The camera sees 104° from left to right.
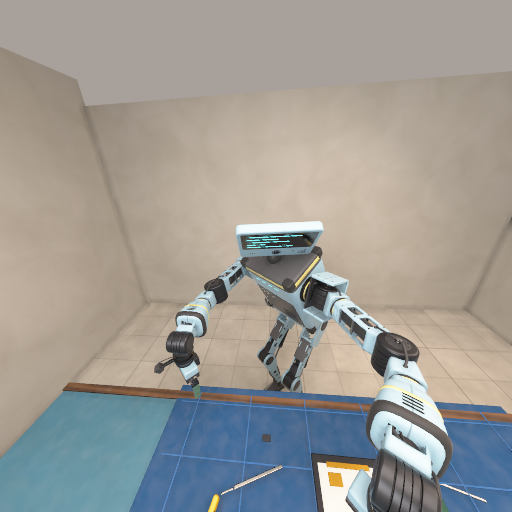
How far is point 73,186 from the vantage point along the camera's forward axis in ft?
5.692

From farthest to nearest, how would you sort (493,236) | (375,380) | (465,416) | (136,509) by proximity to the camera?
(493,236) > (375,380) > (465,416) > (136,509)

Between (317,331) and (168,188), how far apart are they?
192.0cm

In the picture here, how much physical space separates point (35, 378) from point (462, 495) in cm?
239.3

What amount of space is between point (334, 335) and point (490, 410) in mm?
1331

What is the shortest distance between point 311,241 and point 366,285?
192.0cm

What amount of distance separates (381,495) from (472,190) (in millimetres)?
2543

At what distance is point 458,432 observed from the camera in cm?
71.1

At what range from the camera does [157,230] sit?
2267mm

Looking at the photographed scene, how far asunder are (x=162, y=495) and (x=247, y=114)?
7.431 ft

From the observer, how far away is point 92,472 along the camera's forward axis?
661mm

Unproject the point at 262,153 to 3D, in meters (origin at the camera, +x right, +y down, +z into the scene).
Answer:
(0.060, -0.949, 1.847)

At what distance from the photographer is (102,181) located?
202.5 cm

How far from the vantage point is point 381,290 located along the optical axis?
7.625 feet

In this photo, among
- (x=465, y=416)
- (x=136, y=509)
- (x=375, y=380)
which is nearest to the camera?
(x=136, y=509)

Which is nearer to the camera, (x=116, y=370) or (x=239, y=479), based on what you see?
(x=239, y=479)

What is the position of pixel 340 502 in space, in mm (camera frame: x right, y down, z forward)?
(241, 703, 569)

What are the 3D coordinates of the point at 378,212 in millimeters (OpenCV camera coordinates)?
(1209, -429, 1969)

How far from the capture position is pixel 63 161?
5.424 feet

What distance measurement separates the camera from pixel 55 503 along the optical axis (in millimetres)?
602

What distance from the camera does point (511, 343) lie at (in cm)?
187.8

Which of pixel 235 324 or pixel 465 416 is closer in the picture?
pixel 465 416

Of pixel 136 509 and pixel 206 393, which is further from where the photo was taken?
pixel 206 393
